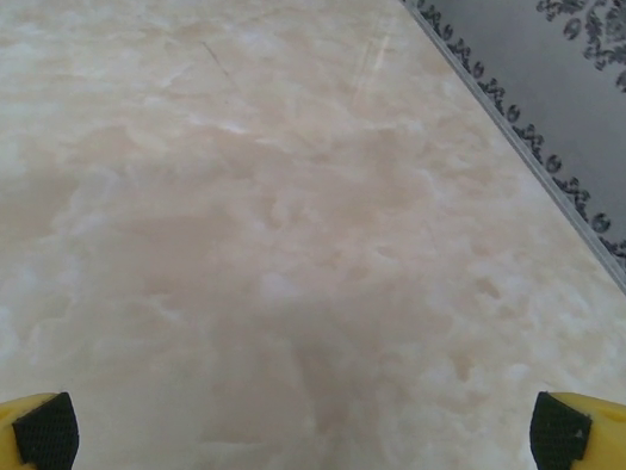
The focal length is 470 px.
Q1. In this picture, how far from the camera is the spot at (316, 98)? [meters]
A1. It's about 0.307 m away.

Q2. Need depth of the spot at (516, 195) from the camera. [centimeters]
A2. I'd say 29.0 cm.

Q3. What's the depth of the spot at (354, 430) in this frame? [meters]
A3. Its depth is about 0.186 m.

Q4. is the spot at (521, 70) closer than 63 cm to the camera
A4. yes

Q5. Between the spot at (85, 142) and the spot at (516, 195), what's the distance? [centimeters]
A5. Around 25.1 cm.

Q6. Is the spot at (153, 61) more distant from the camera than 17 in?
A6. no

